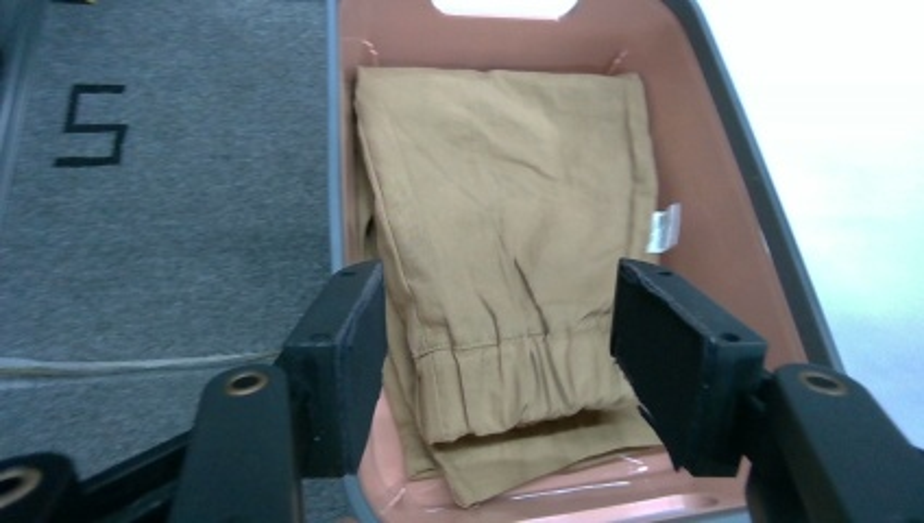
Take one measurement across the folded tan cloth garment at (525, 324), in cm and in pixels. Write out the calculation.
Real span ≈ 23.2 cm
Edge pixels: (497, 70), (542, 475)
Span in the image = √((542 − 497)² + (475 − 70)²) = 407 px
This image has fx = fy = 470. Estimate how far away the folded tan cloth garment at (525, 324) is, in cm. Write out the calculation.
Depth = focal length × real span ÷ span in the image = 470 × 23.2 ÷ 407 = 26.8 cm
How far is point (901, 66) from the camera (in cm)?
40.7
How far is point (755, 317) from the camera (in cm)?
21.9
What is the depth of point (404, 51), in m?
0.280
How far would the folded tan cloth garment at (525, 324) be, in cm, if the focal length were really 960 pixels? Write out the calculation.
Depth = focal length × real span ÷ span in the image = 960 × 23.2 ÷ 407 = 54.7 cm
